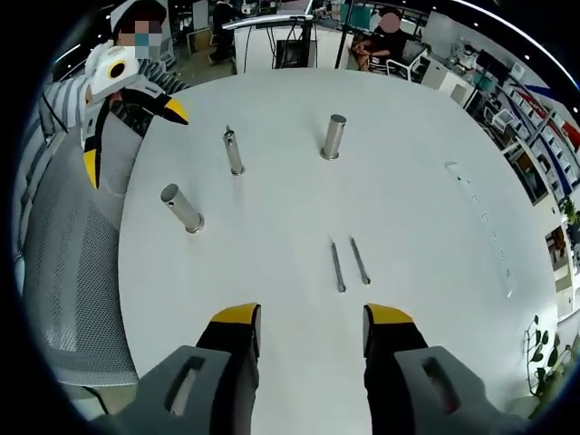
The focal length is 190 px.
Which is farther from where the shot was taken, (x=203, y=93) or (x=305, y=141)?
(x=203, y=93)

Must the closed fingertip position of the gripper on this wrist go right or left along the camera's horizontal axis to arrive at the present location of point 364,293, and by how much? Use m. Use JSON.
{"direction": "right", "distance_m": 0.059}

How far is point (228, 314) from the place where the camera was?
8.6 cm

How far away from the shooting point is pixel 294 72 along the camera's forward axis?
40.5cm

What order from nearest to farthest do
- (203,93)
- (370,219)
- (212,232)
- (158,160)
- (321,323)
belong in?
1. (321,323)
2. (212,232)
3. (370,219)
4. (158,160)
5. (203,93)

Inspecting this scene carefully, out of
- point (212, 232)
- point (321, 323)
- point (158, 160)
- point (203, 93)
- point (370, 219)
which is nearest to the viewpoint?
point (321, 323)

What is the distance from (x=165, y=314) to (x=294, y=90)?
1.491 ft

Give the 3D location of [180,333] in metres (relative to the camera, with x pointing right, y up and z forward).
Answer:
(-0.123, -0.113, 0.140)

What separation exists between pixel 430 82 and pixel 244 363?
11.811 ft

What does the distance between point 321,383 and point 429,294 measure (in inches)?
6.08

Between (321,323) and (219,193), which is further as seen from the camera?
(219,193)

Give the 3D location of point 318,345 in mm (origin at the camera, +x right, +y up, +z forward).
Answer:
(15, -115, 151)

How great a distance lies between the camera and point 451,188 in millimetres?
260

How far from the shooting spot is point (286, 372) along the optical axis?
0.445 ft

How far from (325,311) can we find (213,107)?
39.8 cm

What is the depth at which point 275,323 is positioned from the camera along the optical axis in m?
0.157

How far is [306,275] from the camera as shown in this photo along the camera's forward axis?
0.181m

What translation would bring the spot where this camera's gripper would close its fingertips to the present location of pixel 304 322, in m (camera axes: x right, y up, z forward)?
(-0.002, -0.032, 0.035)

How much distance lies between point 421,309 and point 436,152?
0.305 m

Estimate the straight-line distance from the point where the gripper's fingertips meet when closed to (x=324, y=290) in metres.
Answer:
0.053

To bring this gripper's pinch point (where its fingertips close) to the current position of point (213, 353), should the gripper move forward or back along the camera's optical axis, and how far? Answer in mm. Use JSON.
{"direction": "back", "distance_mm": 71}

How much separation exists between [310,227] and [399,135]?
0.868 feet

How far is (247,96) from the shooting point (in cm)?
32.7

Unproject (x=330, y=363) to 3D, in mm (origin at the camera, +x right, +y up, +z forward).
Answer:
(26, -134, 142)

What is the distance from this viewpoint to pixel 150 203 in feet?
0.660

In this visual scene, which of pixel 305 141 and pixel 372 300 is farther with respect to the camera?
pixel 305 141

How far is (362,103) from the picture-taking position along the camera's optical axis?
34.7cm
